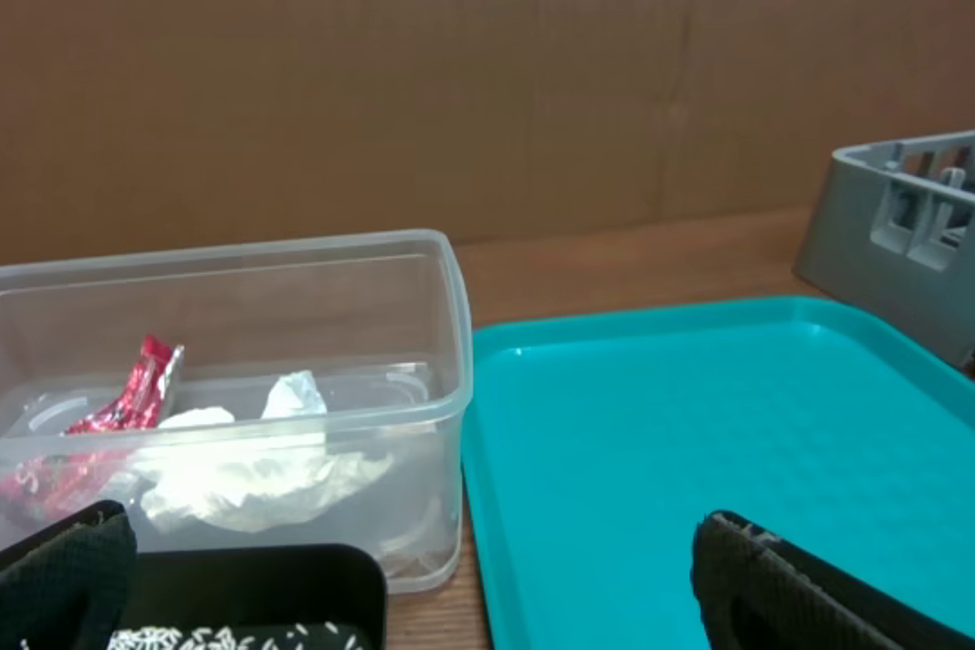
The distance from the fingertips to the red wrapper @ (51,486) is 20.7 cm.
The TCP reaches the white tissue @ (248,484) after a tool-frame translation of 7.0 cm left, 9.4 cm down and 11.9 cm forward.
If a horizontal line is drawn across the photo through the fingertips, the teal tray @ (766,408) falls above it.
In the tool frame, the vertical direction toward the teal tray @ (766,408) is down.
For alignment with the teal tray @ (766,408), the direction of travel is right.
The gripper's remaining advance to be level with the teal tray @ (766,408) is 22.9 cm.
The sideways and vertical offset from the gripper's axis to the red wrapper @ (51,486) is 14.8 cm left and 9.0 cm down.
